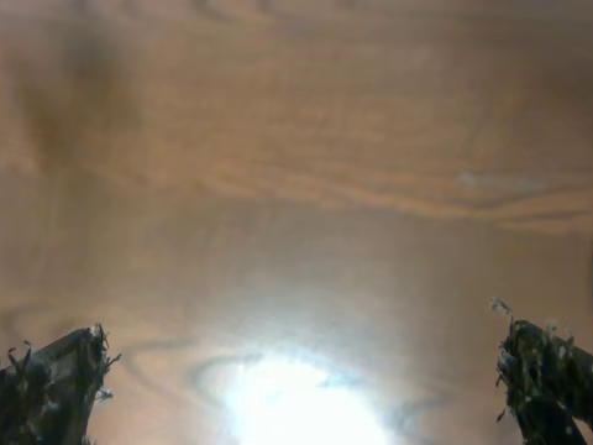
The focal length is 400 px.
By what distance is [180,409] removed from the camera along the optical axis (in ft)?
1.561

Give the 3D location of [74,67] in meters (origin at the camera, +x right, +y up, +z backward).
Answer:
(-0.318, 0.223, -0.566)

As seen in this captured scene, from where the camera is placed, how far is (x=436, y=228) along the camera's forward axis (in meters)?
0.422

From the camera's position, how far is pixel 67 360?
0.081 meters

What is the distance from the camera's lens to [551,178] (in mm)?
399

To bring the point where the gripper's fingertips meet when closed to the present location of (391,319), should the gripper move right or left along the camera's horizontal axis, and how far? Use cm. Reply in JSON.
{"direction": "right", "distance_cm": 10.1}

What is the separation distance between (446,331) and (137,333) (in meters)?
0.364

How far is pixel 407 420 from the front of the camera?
411 mm

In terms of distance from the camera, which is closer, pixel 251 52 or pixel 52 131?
pixel 251 52

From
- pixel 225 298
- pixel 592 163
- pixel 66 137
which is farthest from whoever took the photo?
pixel 66 137

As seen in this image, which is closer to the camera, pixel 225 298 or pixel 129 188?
pixel 225 298

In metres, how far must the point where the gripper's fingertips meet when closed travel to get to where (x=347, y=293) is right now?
0.351

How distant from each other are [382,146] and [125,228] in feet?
1.110

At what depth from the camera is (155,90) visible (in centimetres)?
52.7

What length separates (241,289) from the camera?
1.542 feet

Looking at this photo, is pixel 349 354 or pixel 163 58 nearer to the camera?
pixel 349 354

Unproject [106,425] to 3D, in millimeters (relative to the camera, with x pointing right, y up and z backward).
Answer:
(-239, -256, -499)

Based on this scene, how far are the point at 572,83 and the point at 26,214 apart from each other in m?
0.693

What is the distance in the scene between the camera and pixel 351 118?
0.457 metres

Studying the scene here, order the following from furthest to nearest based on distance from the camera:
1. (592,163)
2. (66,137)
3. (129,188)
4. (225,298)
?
(66,137) > (129,188) > (225,298) > (592,163)

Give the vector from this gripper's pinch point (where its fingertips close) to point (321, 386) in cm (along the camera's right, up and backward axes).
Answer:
(2.9, -14.4, -34.2)

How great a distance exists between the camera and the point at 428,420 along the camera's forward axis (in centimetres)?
40.7

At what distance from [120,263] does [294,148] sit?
0.269 meters

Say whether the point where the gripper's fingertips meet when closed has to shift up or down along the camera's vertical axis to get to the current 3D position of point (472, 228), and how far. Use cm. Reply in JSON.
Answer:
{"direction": "up", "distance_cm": 2.9}

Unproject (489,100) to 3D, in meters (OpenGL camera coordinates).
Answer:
(0.203, 0.128, -0.420)

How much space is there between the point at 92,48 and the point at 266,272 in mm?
409

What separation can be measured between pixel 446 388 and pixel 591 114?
1.010ft
